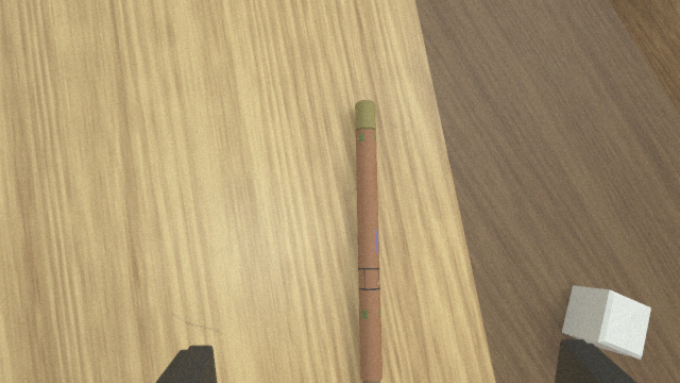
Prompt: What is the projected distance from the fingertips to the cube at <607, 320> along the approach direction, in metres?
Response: 0.066 m.

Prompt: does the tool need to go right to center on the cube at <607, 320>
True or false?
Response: True.

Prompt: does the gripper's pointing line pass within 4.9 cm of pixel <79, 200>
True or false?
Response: False.

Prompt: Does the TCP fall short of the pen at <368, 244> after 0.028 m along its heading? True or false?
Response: True.

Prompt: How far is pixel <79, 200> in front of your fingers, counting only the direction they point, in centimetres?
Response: 5.9 cm.

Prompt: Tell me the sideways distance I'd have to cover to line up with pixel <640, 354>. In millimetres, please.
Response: 117 mm to the right.

